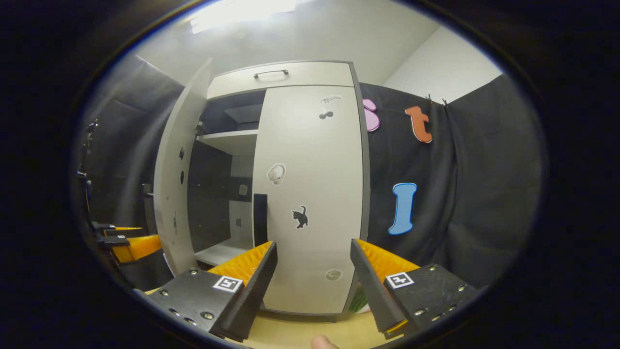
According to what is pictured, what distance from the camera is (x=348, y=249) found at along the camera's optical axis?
0.342 metres

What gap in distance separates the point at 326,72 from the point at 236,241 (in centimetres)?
84.4

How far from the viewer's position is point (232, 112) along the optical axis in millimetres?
524

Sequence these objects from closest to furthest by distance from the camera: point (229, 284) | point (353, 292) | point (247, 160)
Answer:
point (229, 284), point (353, 292), point (247, 160)

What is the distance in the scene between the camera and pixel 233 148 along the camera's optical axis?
542mm

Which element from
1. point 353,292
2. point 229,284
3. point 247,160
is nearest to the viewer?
point 229,284

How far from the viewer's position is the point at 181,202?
32.7 centimetres

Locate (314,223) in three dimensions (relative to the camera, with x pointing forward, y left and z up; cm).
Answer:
(35.1, -0.8, -12.2)

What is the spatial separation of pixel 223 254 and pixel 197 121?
0.527m

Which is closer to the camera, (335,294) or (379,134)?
(335,294)

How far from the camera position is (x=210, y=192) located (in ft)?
1.640

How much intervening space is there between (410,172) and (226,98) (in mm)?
911

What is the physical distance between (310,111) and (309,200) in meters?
0.258

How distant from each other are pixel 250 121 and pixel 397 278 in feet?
2.503

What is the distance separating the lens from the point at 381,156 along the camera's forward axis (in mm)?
733

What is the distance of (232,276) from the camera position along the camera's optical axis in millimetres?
78

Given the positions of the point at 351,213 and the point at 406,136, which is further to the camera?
the point at 406,136

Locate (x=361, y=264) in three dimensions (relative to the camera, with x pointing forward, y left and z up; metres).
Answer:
(0.106, -0.042, -0.082)

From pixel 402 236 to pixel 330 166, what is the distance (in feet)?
2.358

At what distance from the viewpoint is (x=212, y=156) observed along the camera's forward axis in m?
0.504

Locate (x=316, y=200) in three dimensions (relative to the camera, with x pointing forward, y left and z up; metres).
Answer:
(0.354, -0.013, -0.060)

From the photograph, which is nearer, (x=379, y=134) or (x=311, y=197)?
(x=311, y=197)

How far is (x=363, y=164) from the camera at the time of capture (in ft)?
1.173
